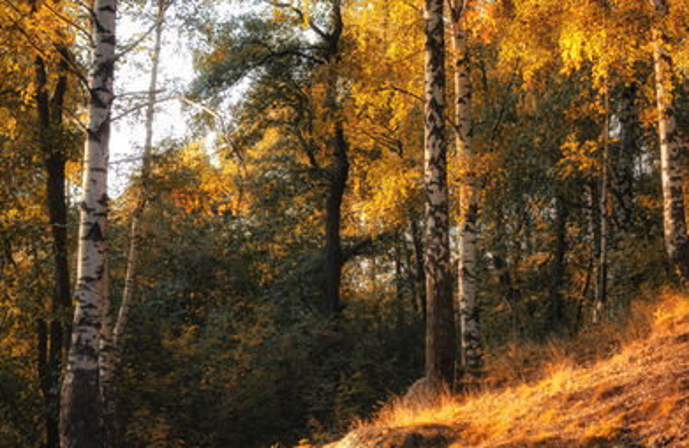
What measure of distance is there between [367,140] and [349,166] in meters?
3.42

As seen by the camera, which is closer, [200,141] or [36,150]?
[36,150]

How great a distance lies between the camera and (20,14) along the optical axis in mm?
13022

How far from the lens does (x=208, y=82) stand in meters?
21.8

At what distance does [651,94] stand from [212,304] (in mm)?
12893

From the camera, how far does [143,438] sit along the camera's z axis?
1907cm

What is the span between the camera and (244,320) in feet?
73.8

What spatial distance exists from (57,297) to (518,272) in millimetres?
15529

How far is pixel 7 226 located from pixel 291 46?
30.7 ft

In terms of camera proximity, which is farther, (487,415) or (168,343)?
(168,343)

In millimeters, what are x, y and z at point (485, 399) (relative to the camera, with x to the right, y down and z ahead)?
(2051, 2579, 11942)

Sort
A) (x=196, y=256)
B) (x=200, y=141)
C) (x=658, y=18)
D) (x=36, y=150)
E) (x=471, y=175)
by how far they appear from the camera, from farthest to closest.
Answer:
1. (x=196, y=256)
2. (x=200, y=141)
3. (x=36, y=150)
4. (x=471, y=175)
5. (x=658, y=18)

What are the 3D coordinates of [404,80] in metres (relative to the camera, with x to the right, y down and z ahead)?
(1.31, -3.20, 18.09)

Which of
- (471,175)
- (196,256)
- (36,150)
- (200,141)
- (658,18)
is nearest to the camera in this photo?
(658,18)

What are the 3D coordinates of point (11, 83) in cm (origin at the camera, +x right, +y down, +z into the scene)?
(-681, -286, 1611)

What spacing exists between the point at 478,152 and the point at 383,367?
244 inches

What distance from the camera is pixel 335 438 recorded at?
15212 mm

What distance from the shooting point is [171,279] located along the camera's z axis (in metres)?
22.6

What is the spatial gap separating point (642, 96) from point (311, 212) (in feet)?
33.7

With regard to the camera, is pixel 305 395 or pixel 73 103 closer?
pixel 73 103

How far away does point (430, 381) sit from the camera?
13.1 metres

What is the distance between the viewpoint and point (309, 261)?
2477cm

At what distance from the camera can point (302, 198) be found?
24.4 m
